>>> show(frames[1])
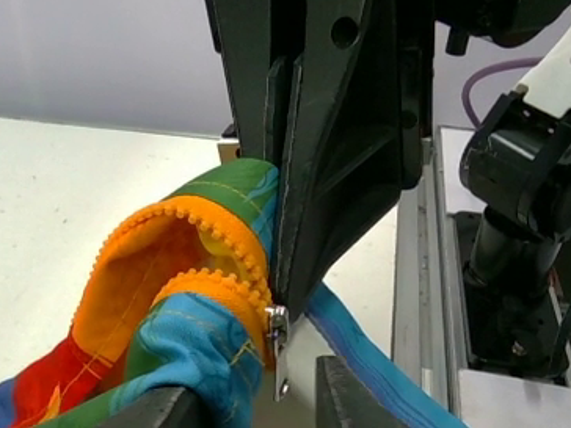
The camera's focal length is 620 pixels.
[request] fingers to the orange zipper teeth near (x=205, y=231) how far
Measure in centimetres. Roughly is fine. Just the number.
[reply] 4
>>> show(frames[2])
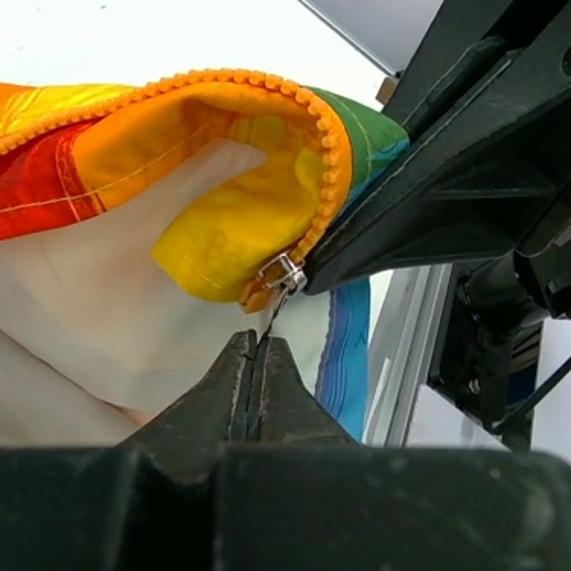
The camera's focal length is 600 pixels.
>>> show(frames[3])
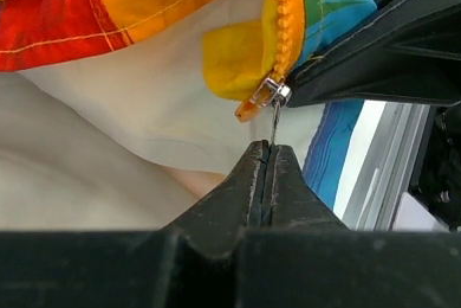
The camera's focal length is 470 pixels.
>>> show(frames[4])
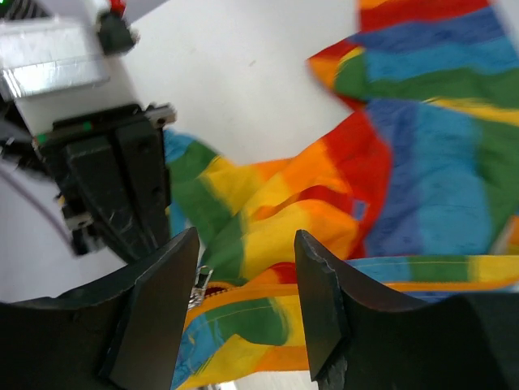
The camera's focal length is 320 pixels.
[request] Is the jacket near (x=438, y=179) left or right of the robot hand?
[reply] right
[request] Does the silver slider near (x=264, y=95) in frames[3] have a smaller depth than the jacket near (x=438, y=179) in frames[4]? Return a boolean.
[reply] true
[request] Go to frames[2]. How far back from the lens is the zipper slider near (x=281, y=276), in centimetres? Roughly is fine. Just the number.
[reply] 14
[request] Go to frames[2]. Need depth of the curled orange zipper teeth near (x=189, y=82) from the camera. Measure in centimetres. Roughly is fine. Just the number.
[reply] 13
